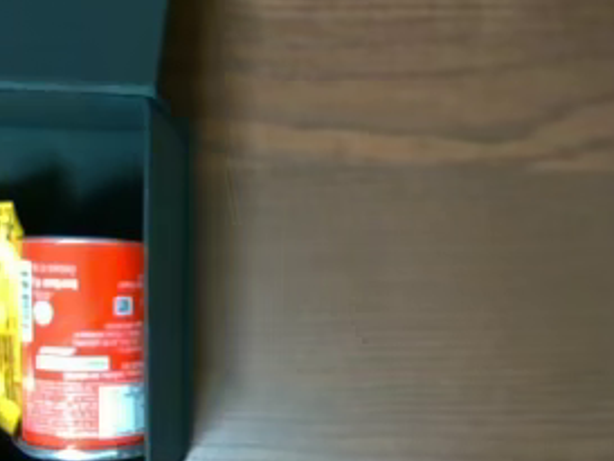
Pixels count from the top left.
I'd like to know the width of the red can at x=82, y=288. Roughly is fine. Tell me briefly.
The red can at x=82, y=288 is roughly 5 cm across.
